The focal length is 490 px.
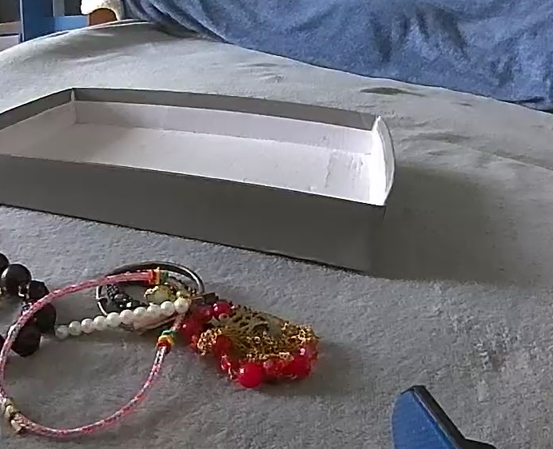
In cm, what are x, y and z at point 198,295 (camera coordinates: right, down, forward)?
(-3.3, 3.0, 20.4)

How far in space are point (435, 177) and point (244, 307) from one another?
25.8 centimetres

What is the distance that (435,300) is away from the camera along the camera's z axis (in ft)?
0.77

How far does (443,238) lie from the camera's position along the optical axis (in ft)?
0.97

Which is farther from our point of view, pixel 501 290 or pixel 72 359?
pixel 501 290

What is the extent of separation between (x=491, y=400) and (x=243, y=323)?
10.6cm

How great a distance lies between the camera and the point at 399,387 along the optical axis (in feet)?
0.58

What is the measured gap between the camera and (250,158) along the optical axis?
380 mm

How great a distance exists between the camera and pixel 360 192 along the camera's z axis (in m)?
0.34

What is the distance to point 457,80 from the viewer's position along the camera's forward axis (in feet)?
3.03

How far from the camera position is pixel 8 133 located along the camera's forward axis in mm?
355

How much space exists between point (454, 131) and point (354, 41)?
0.51 metres

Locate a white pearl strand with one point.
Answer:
(125, 317)

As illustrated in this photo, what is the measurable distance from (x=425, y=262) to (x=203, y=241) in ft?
0.41

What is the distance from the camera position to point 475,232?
31.2 centimetres

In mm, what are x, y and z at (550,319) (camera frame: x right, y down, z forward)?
(147, 46, 228)

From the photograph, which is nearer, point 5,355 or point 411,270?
point 5,355
